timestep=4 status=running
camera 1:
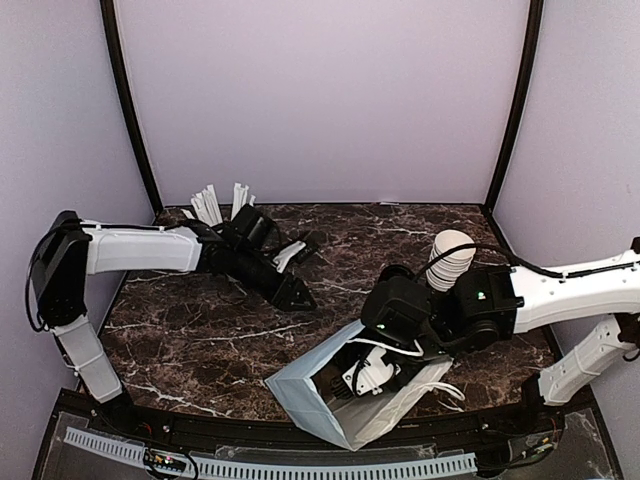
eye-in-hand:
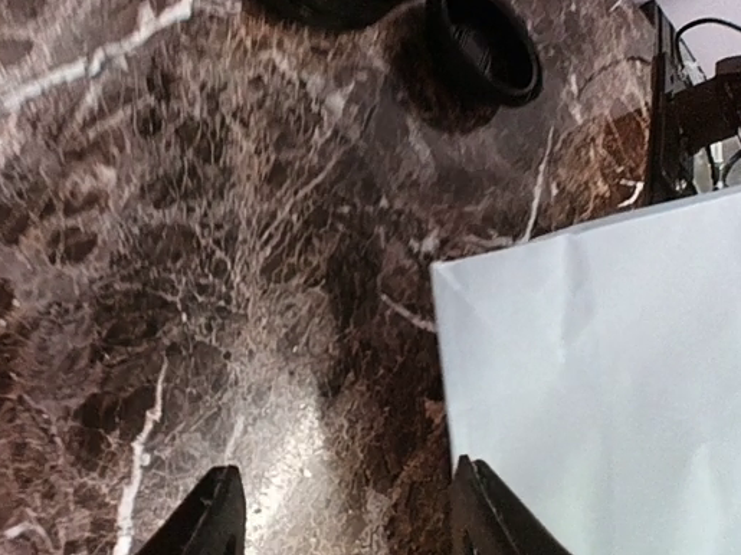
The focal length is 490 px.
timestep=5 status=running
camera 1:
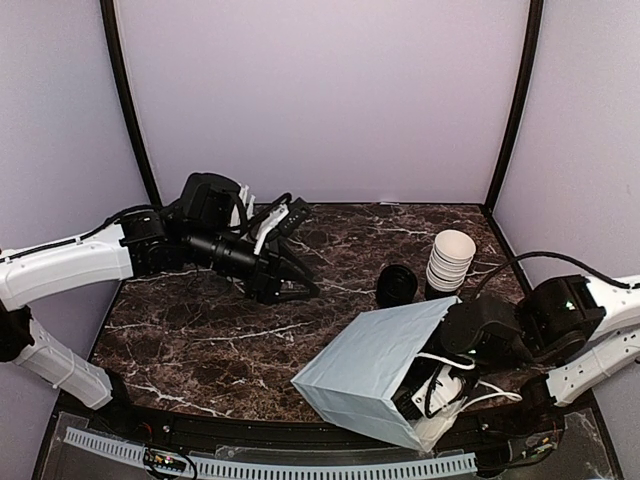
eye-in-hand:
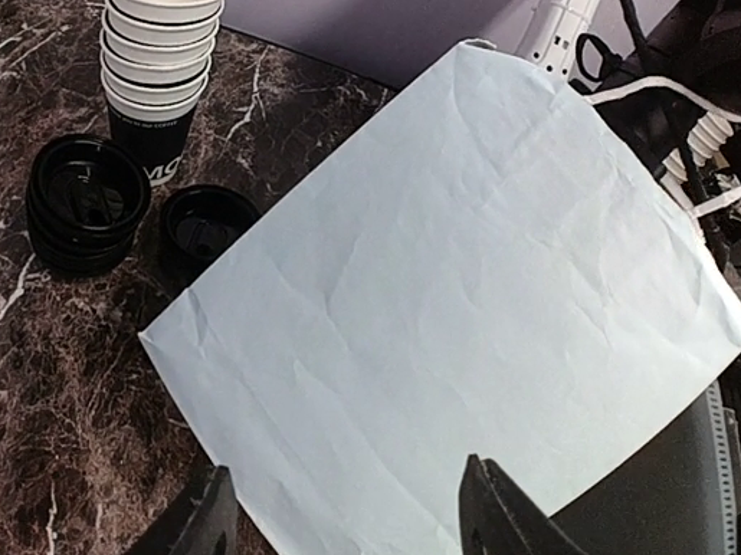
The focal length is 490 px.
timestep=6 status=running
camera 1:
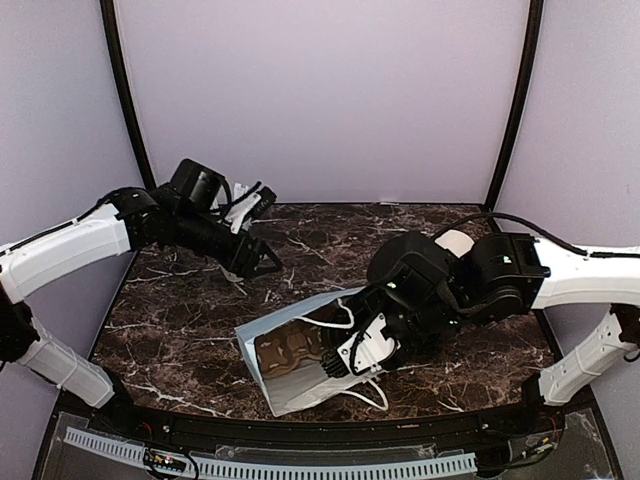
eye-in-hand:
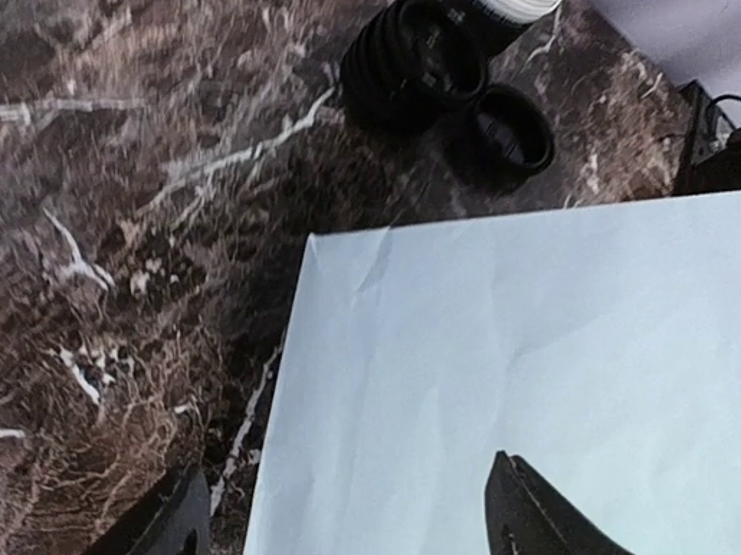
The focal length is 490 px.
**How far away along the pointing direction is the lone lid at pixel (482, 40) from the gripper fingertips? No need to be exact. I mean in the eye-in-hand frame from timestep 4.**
about 25 centimeters

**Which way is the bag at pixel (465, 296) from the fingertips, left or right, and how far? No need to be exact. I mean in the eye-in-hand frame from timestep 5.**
right by 5 centimeters

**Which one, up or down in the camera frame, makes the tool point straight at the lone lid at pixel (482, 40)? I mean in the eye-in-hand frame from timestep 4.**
up

